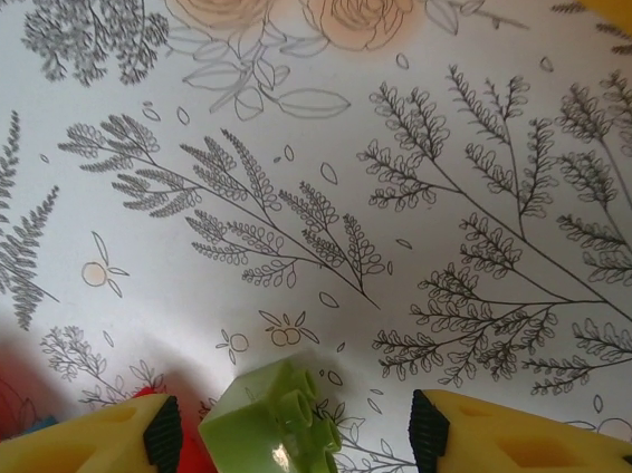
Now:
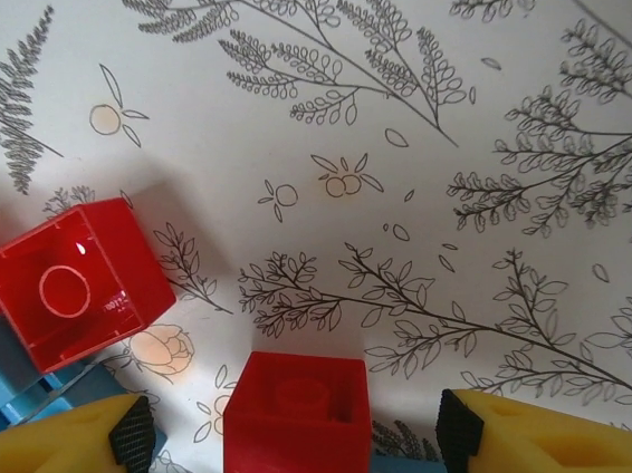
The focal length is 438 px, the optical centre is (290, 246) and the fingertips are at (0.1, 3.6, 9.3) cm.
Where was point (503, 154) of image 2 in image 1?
[417, 316]
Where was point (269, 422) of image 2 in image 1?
out of view
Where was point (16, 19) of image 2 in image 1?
[29, 194]
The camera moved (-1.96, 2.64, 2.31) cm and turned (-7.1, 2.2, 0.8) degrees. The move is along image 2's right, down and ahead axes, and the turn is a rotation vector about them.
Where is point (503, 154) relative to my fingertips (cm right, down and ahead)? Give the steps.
Same point in image 1: (417, 316)
Lens distortion: small
Corrected for the turn = (417, 316) rotated by (7.1, -2.2, -0.8) degrees = (398, 259)
Parallax in x = 398 - 503 = -105 px
Pixels from centre = 398 - 290 = 108 px
Depth = (focal length · move right - pixels from centre · move ahead) / parallax = (438 · (-1.96) - 108 · 2.31) / (-105) = (-858.48 - 249.48) / (-105) = -1107.96 / (-105) = 10.6 cm
Right of the camera = (x - centre x) · depth / focal length = (503 - 290) · 10.6 / 438 = 5.2 cm
Down from the camera = (y - centre y) · depth / focal length = (154 - 246) · 10.6 / 438 = -2.2 cm
Offset = (right, down, depth) - fingertips = (5.2, -2.2, 10.6) - (0.1, 3.6, 9.3) = (5.1, -5.8, 1.3) cm
Would the fingertips close on that exact spot? no
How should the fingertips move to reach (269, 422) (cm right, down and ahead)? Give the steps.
Same point in image 1: out of view, so can't triangulate
Depth by eye ≈ 9.1 cm
Right of the camera = (x - centre x) · depth / focal length = (269 - 290) · 9.1 / 438 = -0.4 cm
Down from the camera = (y - centre y) · depth / focal length = (422 - 246) · 9.1 / 438 = 3.7 cm
Offset = (right, down, depth) - fingertips = (-0.4, 3.7, 9.1) - (0.1, 3.6, 9.3) = (-0.5, 0.1, -0.2) cm
Would the fingertips close on that exact spot? yes
